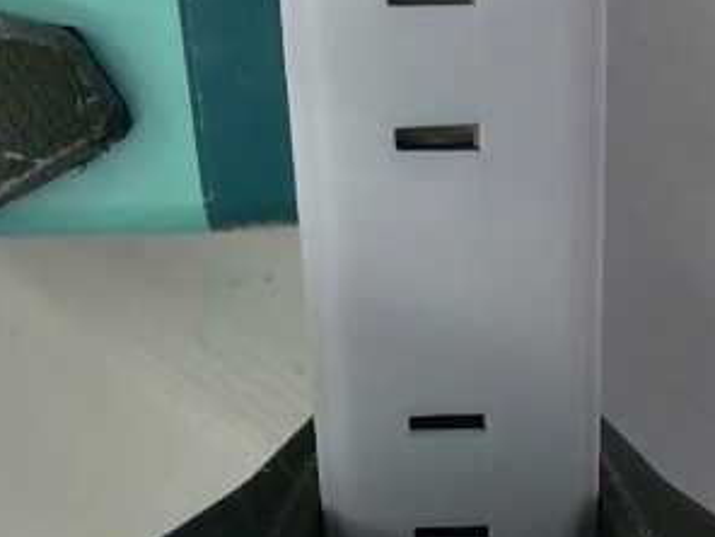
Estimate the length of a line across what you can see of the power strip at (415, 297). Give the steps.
Actual size ≈ 2.9 cm
Edge pixels: (307, 297), (600, 297)
Size in pixels = 600 - 307 = 293 px
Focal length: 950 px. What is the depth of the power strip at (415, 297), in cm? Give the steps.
Depth = focal length × actual size / size in pixels = 950 × 2.9 / 293 = 9.4 cm
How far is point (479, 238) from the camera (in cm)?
9.0
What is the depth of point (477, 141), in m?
0.088
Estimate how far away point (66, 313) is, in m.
0.225
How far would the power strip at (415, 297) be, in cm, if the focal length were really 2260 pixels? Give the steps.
Depth = focal length × actual size / size in pixels = 2260 × 2.9 / 293 = 22.4 cm
